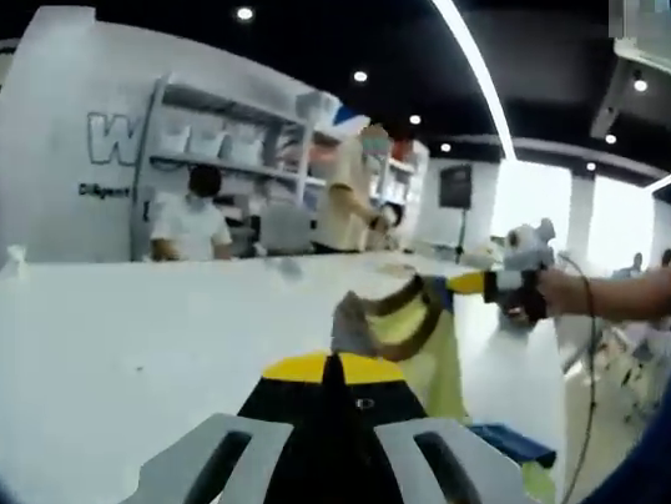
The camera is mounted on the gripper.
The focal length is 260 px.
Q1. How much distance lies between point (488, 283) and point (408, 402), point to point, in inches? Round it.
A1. approx. 11 inches

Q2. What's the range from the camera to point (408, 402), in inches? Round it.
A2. approx. 3 inches

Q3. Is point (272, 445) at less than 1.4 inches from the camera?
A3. no

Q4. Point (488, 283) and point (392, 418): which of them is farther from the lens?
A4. point (488, 283)

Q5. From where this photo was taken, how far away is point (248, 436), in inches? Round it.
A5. approx. 2 inches

